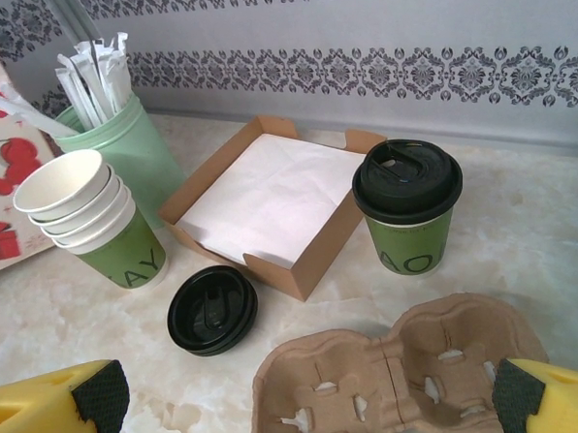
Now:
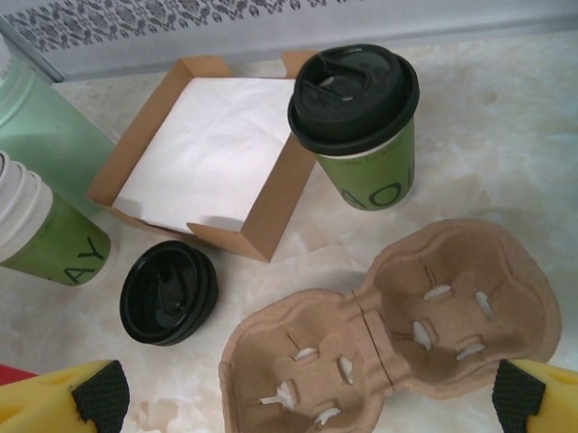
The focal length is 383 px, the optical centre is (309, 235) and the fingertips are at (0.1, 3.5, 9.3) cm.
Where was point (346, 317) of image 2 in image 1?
[370, 359]
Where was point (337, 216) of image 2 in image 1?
[370, 273]
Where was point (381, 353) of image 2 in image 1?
[397, 394]
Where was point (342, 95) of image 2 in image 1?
[400, 177]
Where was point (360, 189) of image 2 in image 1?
[398, 254]
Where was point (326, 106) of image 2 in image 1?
[386, 182]
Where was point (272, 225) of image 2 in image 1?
[314, 270]
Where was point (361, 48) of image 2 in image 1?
[420, 144]
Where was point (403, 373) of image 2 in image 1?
[414, 415]
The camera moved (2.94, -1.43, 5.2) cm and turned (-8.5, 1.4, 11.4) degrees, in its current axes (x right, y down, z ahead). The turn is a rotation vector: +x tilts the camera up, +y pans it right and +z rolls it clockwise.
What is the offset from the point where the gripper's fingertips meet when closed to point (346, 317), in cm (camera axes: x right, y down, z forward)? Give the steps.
Same point in image 1: (370, 359)
Lens distortion: small
With the camera's turn undone = (370, 359) rotated by (8.5, -1.4, -11.4) degrees = (376, 286)
Shift in y = 286 − 317 = -31 px
Pixels from centre = 286 − 235 = 51 px
Depth = (focal length × move down − pixels from centre × move ahead) / shift = (383 × (-1.43) − 51 × 5.2) / (-31) = (-547.69 − 265.2) / (-31) = -812.89 / (-31) = 26.2 cm
Right of the camera = (x − centre x) × depth / focal length = (346 − 309) × 26.2 / 383 = 2.5 cm
Down from the camera = (y − centre y) × depth / focal length = (317 − 235) × 26.2 / 383 = 5.6 cm
Offset = (right, down, depth) − fingertips = (2.5, 5.6, 26.2) − (0.1, 3.5, 9.3) = (2.4, 2.1, 16.9) cm
Is that point where the fingertips would close? no
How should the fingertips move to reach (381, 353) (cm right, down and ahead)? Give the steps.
Same point in image 1: (397, 394)
Lens distortion: small
With the camera's turn undone = (397, 394) rotated by (8.5, -1.4, -11.4) degrees = (406, 312)
Shift in y = 312 − 353 = -41 px
Pixels from centre = 312 − 235 = 77 px
Depth = (focal length × move down − pixels from centre × move ahead) / shift = (383 × (-1.43) − 77 × 5.2) / (-41) = (-547.69 − 400.4) / (-41) = -948.09 / (-41) = 23.1 cm
Right of the camera = (x − centre x) × depth / focal length = (381 − 309) × 23.1 / 383 = 4.3 cm
Down from the camera = (y − centre y) × depth / focal length = (353 − 235) × 23.1 / 383 = 7.1 cm
Offset = (right, down, depth) − fingertips = (4.3, 7.1, 23.1) − (0.1, 3.5, 9.3) = (4.2, 3.6, 13.8) cm
Is that point where the fingertips would close? no
